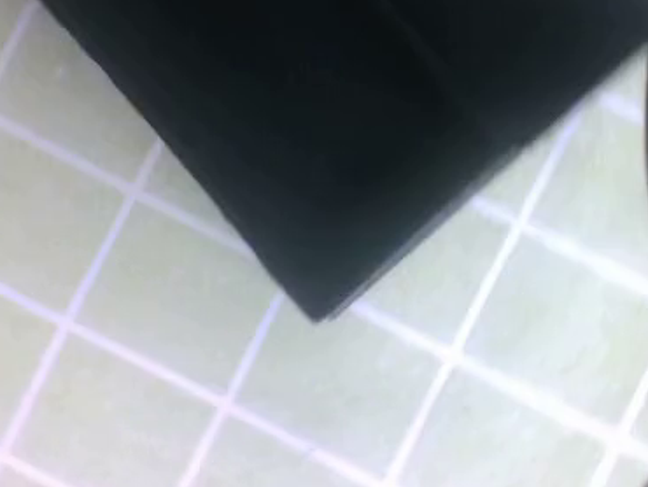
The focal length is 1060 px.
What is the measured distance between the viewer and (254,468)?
296 mm

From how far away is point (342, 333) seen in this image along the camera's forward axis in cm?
29.2

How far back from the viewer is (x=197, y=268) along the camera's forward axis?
0.297 m

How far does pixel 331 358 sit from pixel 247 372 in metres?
0.024

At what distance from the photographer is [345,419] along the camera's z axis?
29.2 centimetres

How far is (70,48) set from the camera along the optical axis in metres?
0.299

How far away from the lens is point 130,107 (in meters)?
0.298

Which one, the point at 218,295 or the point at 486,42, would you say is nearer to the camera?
the point at 486,42

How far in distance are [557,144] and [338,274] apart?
75mm

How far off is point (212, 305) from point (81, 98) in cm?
6.8

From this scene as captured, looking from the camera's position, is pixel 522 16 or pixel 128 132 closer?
pixel 522 16

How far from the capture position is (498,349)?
0.939ft

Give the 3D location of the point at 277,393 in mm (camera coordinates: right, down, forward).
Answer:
(-13, 41, 294)

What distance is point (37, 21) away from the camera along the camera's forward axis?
29.9cm

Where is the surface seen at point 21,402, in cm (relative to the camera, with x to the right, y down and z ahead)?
(-8.3, 4.4, 30.4)

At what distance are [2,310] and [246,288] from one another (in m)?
0.068

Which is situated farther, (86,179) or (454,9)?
(86,179)

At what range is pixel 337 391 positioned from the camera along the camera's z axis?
292 millimetres

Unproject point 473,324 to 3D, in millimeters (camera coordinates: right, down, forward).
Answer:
(41, 22, 287)

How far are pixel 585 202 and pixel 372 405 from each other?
0.263 feet

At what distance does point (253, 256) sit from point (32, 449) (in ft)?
0.266
